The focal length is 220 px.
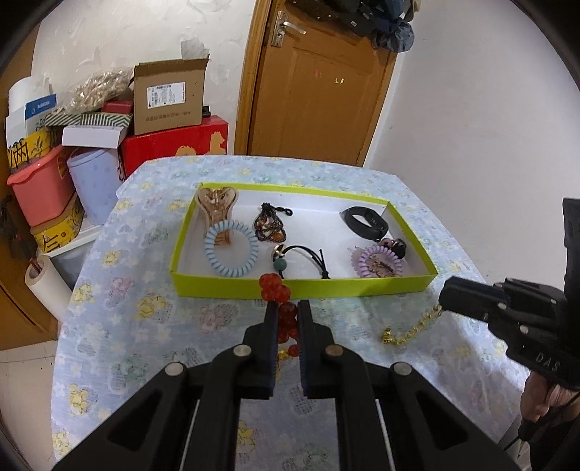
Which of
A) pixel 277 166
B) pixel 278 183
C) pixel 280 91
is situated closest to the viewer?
pixel 278 183

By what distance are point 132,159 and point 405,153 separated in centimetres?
142.7

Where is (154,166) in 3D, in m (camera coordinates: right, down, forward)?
(-0.250, -0.155, 0.348)

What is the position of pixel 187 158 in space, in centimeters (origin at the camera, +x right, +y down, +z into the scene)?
(-19.8, -18.0, 38.4)

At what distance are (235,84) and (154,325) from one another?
37.26 inches

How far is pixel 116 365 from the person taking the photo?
12.1cm

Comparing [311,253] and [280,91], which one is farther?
[280,91]

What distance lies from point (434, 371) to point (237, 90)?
1046 mm

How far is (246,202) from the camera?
11.41 inches

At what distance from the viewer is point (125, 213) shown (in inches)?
9.73

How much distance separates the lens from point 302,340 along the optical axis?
0.09 m

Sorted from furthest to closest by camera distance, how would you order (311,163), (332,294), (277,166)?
(311,163), (277,166), (332,294)

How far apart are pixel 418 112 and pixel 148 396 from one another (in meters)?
1.52

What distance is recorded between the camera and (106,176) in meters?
0.49

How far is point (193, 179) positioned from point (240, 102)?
68.7 centimetres

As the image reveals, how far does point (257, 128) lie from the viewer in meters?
0.90

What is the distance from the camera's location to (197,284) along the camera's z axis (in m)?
0.17

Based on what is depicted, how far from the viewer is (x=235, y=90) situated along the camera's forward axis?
2.443 feet

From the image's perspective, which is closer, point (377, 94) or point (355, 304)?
point (355, 304)

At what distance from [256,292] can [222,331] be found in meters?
0.04

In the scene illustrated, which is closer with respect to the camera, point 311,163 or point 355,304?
point 355,304

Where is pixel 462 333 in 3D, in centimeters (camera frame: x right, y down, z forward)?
(21.6, 10.5, 19.7)

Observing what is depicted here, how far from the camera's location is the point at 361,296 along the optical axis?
219 mm
